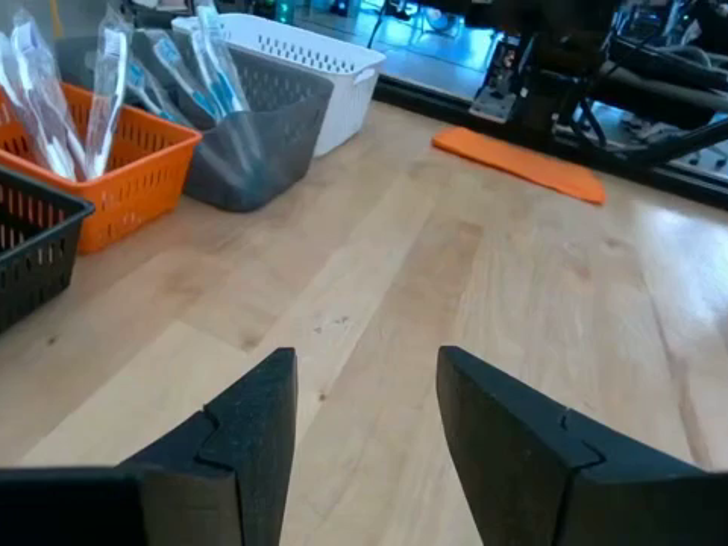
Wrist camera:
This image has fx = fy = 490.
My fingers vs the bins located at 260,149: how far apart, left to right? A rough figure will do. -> Left 5 cm.
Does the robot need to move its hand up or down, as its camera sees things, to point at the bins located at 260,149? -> Up.
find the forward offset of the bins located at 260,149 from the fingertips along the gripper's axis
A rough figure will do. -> 26 cm.
